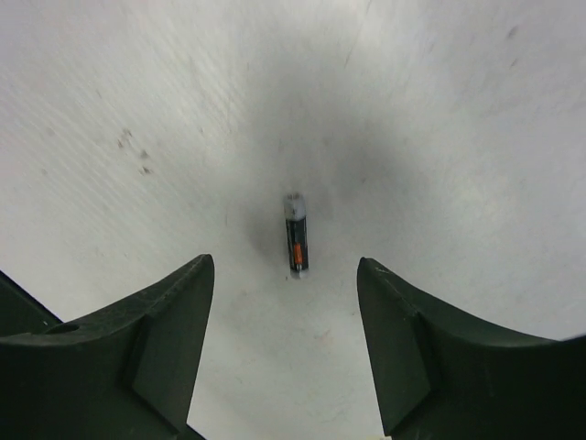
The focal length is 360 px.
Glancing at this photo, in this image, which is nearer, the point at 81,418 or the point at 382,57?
the point at 81,418

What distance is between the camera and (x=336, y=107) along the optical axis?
153mm

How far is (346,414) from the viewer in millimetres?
237

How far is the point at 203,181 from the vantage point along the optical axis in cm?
17.2

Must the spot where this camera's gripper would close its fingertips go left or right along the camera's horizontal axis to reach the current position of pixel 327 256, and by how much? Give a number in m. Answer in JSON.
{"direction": "right", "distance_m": 0.021}

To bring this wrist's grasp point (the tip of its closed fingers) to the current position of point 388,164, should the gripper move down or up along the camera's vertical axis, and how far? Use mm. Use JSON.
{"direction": "up", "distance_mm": 43}

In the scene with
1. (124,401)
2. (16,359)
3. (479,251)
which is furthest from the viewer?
(479,251)

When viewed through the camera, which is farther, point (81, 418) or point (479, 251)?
point (479, 251)

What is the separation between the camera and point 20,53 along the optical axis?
0.152m

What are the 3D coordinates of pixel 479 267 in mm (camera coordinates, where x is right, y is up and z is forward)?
(95, -25, 182)

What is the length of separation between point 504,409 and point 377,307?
6.2 centimetres

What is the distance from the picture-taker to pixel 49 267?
0.201m

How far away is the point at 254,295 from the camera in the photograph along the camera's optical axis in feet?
0.654

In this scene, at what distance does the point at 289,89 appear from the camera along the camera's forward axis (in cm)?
15.1

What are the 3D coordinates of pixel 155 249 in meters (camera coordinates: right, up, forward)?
(-0.072, -0.016, 0.191)

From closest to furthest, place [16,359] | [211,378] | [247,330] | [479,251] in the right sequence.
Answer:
[16,359] < [479,251] < [247,330] < [211,378]

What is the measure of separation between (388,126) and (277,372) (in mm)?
160

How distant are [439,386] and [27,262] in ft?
0.724

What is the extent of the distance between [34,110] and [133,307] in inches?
5.06

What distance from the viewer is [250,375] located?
0.744 ft

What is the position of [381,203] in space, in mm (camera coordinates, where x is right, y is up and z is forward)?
(43, 7, 171)

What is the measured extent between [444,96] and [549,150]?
0.054 meters

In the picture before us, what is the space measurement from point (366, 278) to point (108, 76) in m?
0.137

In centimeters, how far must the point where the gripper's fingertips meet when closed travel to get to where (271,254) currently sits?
3.8

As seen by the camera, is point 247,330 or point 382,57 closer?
point 382,57

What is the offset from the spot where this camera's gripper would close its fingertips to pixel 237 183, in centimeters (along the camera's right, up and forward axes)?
(-2.2, 3.5, 2.2)

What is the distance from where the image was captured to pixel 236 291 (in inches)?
7.82
